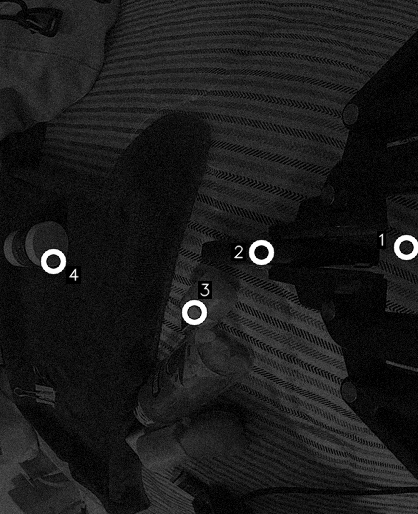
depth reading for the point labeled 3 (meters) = 0.128
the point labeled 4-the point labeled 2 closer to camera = point labeled 2
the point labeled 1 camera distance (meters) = 0.099
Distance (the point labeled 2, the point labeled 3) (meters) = 0.044
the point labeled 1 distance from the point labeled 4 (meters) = 0.232
